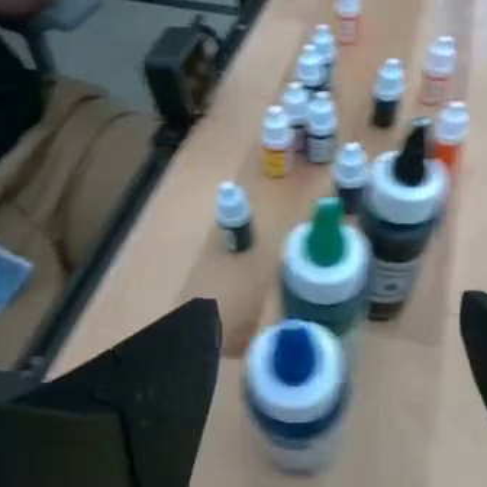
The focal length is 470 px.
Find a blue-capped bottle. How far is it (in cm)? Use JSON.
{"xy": [297, 390], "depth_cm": 13.6}
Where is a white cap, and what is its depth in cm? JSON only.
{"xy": [390, 80], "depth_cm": 30.2}
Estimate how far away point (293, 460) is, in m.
0.19
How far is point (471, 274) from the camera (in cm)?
26.1
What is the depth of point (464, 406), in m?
0.22
